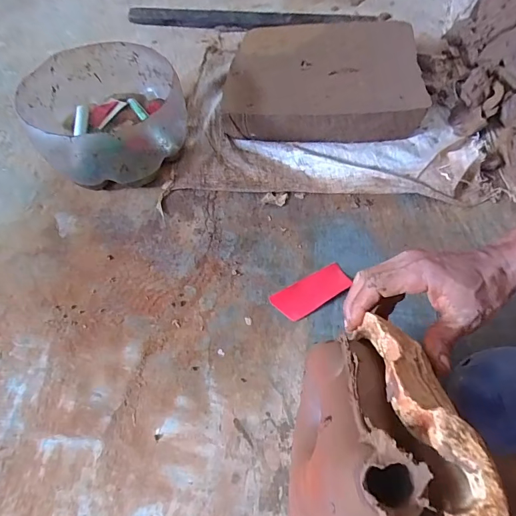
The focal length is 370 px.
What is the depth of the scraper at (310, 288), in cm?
52.0
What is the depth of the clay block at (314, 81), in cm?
70.2
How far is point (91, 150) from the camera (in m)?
0.564
